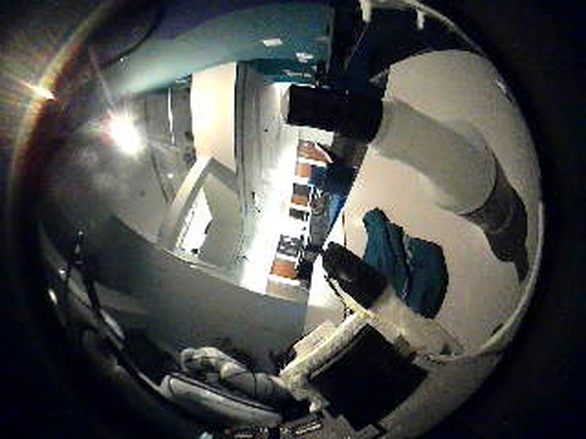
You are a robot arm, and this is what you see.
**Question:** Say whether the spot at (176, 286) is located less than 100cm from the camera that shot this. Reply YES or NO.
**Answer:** NO

